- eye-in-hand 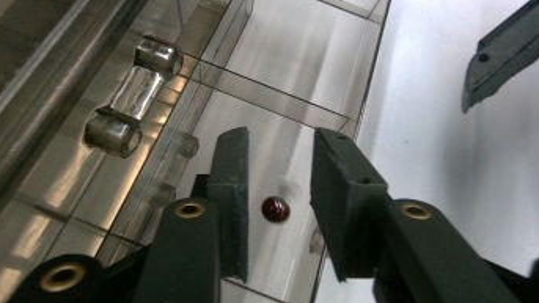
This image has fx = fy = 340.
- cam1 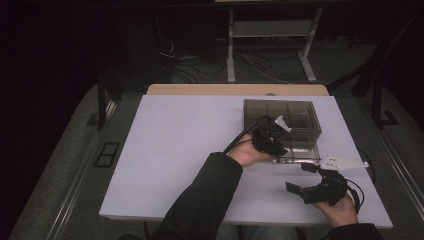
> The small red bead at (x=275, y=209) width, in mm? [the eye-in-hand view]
12 mm
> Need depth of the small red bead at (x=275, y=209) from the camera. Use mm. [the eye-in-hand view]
146 mm
